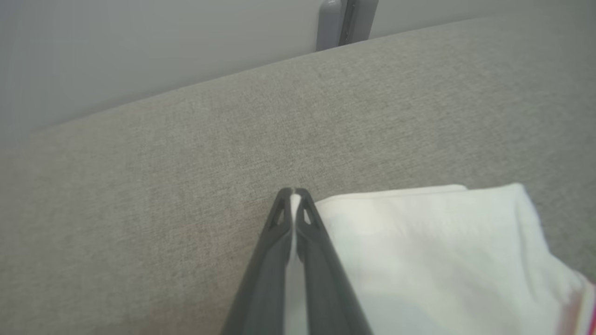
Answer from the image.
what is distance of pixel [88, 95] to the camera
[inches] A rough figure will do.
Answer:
12 in
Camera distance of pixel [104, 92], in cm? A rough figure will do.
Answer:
31 cm
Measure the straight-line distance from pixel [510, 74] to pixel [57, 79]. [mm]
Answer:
467 mm
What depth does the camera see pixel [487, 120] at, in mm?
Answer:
133 mm
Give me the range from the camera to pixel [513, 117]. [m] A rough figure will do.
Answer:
0.13 m
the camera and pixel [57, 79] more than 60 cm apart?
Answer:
no
